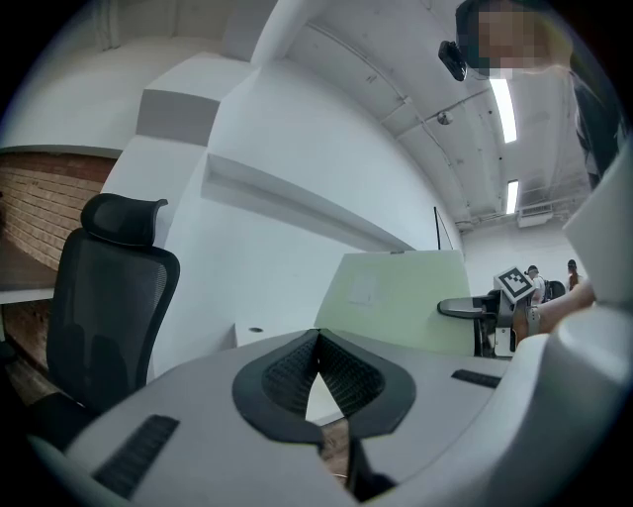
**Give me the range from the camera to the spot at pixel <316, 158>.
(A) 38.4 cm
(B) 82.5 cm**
B

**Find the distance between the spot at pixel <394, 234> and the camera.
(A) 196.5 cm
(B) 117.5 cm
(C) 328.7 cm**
B

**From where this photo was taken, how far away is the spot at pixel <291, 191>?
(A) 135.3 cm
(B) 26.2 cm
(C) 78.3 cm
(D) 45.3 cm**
C

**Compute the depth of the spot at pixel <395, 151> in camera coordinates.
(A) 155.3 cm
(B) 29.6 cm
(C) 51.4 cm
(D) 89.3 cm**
A

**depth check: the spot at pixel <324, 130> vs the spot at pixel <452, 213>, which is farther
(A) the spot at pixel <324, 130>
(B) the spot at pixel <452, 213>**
B

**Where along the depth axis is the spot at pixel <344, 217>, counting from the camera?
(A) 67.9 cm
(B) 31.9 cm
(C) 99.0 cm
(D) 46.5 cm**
C

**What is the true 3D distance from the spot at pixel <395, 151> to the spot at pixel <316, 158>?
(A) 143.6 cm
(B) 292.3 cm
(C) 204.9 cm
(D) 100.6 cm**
A

